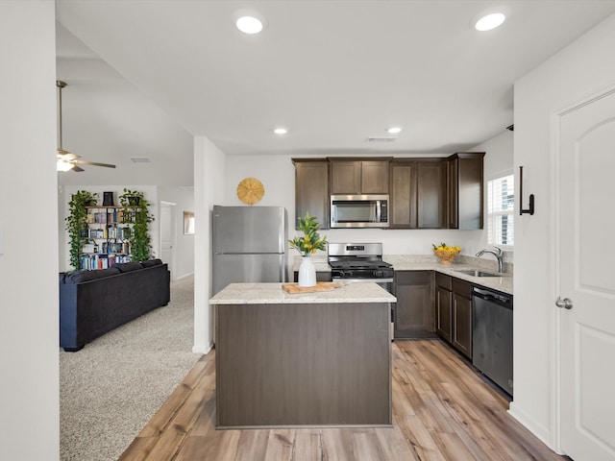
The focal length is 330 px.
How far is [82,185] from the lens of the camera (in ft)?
25.2

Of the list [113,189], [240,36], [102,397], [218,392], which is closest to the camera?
[240,36]

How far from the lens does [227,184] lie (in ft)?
15.1

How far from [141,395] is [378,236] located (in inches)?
130

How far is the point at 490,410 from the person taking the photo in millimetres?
2424

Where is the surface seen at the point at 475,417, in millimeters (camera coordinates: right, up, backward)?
(1183, -1319, -2334)

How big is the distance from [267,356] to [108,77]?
420cm

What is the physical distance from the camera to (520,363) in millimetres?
2316

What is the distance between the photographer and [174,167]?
23.4ft

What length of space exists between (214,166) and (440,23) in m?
3.02

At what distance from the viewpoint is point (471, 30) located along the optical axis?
5.70 ft

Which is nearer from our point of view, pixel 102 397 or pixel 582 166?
pixel 582 166

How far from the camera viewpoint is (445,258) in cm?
428

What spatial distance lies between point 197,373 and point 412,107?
10.1 feet

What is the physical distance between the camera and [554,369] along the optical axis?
2.00 meters

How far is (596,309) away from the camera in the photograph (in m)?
1.74

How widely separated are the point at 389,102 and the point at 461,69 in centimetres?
64

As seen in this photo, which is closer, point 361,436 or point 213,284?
point 361,436

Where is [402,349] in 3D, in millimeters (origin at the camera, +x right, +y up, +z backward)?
(1059, -1328, -3701)

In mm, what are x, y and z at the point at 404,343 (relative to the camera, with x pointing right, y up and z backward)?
(1136, -1328, -3891)

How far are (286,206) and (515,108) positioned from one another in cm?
293

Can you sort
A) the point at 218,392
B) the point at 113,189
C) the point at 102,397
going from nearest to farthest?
the point at 218,392, the point at 102,397, the point at 113,189

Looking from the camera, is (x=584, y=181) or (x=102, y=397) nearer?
(x=584, y=181)
